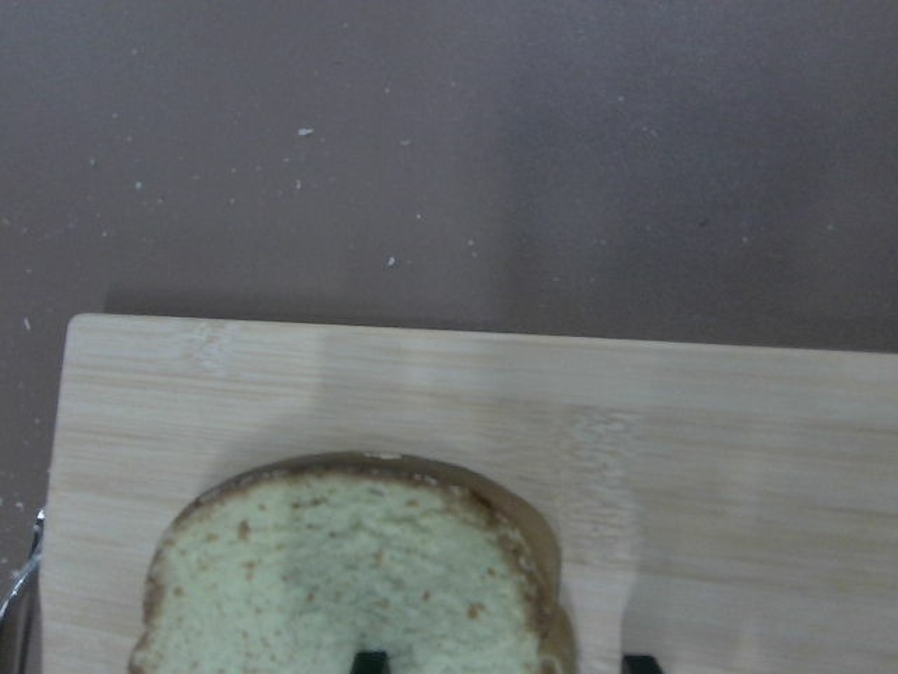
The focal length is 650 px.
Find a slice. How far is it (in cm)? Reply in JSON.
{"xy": [313, 560], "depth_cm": 15.4}
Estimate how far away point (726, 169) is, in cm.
17.4
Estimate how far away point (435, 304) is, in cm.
19.0
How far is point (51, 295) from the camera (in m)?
0.223
